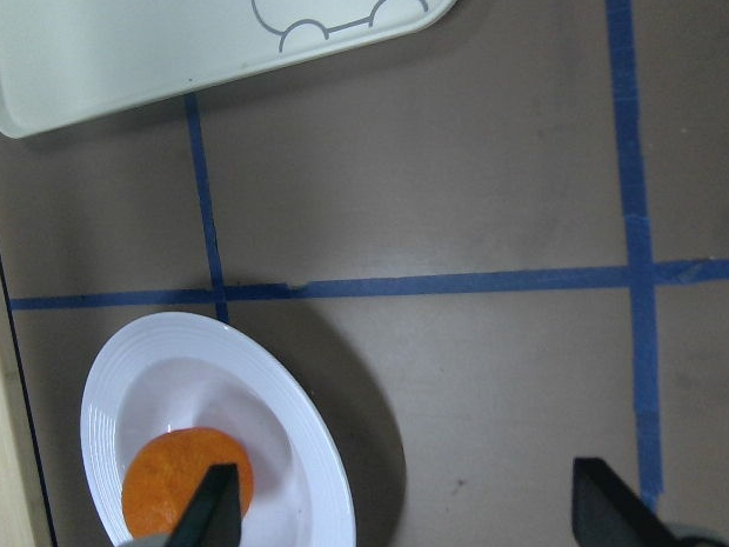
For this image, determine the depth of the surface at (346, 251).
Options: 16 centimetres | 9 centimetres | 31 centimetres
31 centimetres
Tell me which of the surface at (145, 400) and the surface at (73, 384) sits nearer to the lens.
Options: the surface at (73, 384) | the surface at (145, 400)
the surface at (145, 400)
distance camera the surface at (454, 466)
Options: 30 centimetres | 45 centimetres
30 centimetres
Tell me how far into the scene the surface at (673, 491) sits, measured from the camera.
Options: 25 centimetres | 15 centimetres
25 centimetres
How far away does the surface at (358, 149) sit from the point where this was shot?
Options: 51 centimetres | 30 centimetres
30 centimetres
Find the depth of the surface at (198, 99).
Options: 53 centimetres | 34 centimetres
34 centimetres
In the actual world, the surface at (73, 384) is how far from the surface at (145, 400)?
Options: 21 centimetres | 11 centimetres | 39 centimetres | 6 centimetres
11 centimetres
